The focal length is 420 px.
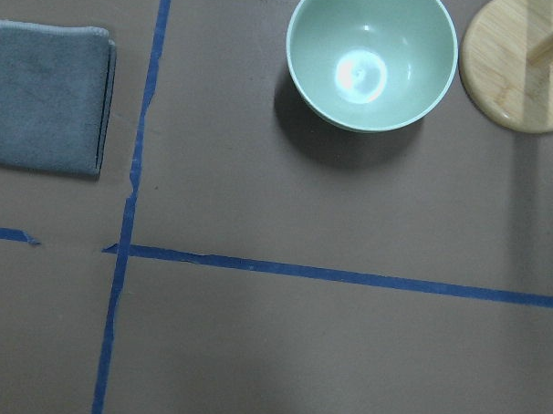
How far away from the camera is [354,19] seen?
0.37 m

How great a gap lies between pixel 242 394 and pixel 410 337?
153 mm

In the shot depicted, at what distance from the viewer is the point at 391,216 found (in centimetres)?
37.6

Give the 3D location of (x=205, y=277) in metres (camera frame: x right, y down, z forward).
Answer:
(-0.062, 0.062, 0.370)

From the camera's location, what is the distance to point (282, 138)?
0.38m

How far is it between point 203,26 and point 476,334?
14.50 inches

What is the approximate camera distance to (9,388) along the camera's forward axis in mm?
362

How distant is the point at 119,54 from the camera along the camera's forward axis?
383 mm

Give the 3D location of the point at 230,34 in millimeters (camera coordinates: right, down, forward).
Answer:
(-42, -159, 386)

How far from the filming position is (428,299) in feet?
1.22

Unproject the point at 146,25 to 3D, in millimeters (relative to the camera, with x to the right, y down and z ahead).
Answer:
(-119, -166, 385)

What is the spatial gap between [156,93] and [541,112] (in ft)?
1.13

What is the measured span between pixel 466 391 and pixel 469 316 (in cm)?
6.4

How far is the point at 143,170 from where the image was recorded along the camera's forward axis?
0.38m

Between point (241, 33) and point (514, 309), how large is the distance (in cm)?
34.8

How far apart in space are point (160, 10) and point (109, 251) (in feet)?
0.73

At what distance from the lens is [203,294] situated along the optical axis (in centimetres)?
36.9

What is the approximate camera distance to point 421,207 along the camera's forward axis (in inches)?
14.82
